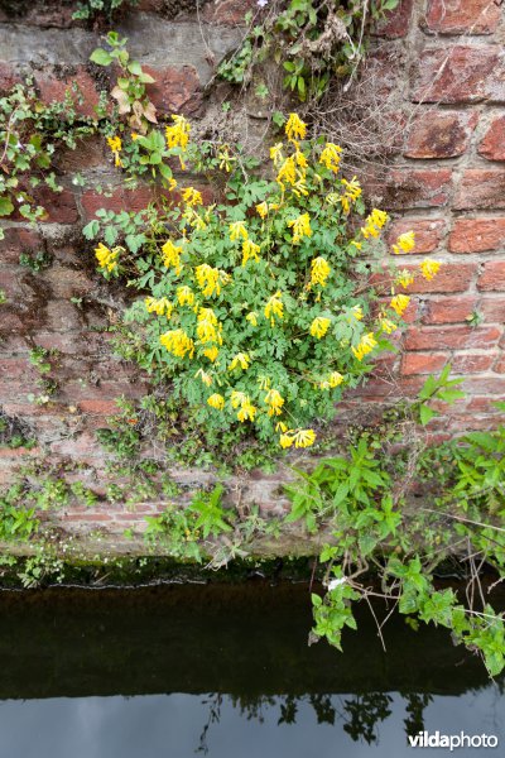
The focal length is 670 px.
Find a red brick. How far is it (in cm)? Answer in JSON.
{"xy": [412, 188], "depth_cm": 152.9}
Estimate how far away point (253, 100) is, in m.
1.424
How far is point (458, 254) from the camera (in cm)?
162.3
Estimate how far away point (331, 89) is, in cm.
141.5
